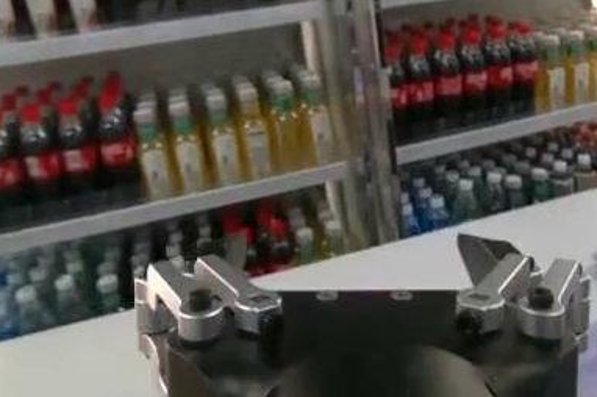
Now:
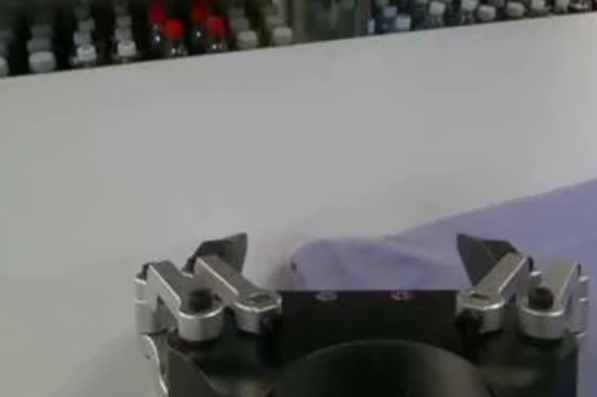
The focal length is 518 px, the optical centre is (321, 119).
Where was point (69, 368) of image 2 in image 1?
out of view
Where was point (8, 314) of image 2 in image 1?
out of view
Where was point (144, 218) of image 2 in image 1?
out of view
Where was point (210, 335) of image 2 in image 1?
on the gripper
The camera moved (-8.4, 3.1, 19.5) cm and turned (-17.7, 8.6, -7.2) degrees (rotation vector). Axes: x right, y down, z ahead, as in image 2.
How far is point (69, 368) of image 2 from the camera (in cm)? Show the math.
In image 1: out of view, so can't triangulate
Depth ≈ 19.3 cm
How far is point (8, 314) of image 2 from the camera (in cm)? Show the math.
In image 1: out of view, so can't triangulate
Depth ≈ 21.0 cm
